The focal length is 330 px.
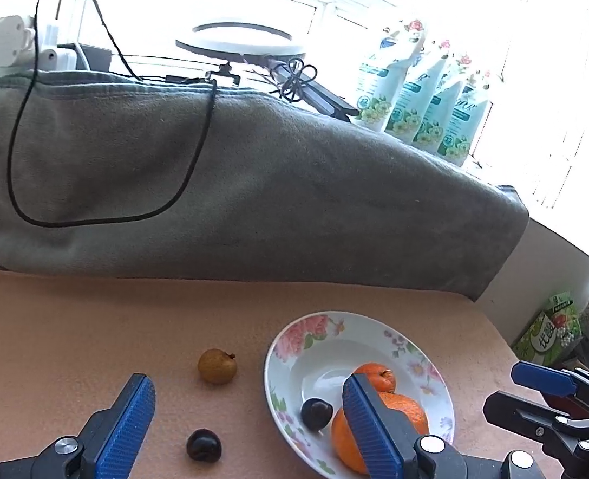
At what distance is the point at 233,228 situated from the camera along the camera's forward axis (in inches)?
11.12

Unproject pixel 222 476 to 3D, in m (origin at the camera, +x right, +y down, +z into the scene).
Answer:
(-0.044, 0.153, 0.174)

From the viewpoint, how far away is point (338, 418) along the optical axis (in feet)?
0.67

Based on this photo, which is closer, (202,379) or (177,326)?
(202,379)

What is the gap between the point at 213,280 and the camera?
0.33 meters

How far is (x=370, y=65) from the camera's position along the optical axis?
0.47 metres

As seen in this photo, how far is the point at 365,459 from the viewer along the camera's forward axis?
0.08 meters

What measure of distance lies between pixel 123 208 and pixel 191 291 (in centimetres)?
10.6

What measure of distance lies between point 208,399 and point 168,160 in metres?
0.19

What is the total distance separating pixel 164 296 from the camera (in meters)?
0.30

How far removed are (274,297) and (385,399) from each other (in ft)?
0.55

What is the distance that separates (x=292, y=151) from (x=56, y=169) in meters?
0.20

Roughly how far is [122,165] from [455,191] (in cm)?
35.4

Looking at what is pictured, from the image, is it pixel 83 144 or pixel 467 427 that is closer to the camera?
pixel 83 144

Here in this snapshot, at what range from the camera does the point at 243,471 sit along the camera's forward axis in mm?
182

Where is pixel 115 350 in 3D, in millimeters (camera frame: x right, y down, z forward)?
(-144, 86, 229)

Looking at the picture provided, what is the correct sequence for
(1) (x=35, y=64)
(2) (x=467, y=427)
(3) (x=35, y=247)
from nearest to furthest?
(1) (x=35, y=64) < (3) (x=35, y=247) < (2) (x=467, y=427)

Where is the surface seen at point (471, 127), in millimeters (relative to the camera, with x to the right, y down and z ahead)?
(327, -215, 528)

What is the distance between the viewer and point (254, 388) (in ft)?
0.81

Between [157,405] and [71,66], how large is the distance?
29.9 centimetres

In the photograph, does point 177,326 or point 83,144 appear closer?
point 83,144

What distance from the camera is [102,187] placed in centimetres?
23.9

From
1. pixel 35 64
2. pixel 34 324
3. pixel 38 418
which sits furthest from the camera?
pixel 34 324
